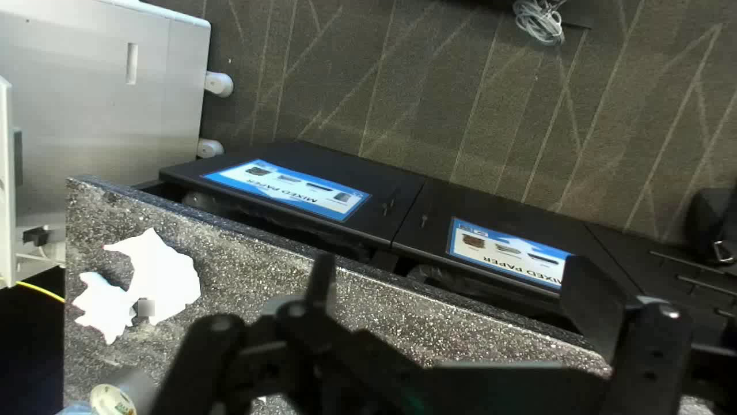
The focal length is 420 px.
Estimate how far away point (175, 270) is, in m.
0.56
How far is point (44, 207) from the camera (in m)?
0.97
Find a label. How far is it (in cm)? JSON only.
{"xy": [315, 195], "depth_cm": 85.2}
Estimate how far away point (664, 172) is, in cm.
120.2
